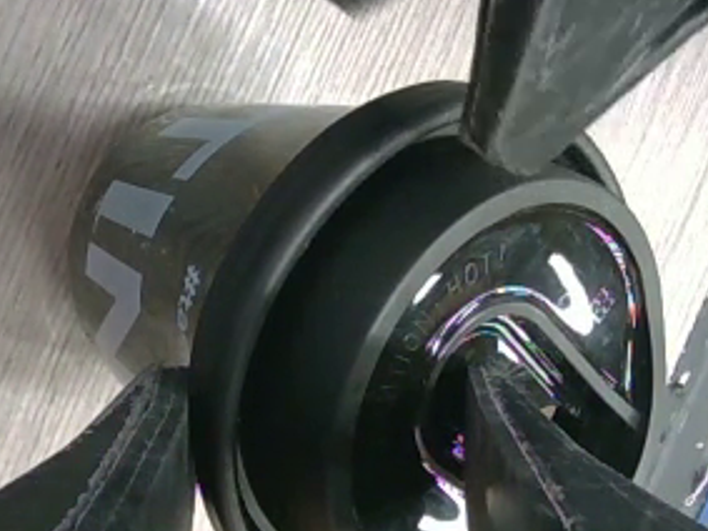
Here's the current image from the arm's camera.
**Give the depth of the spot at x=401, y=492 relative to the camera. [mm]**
138 millimeters

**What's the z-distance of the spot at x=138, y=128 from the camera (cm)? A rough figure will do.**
21 centimeters

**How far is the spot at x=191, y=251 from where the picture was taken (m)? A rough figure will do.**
0.15 meters

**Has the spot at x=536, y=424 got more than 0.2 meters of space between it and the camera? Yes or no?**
no

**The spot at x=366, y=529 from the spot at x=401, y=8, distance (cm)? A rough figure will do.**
15 centimeters

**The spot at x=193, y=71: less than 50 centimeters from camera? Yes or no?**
yes

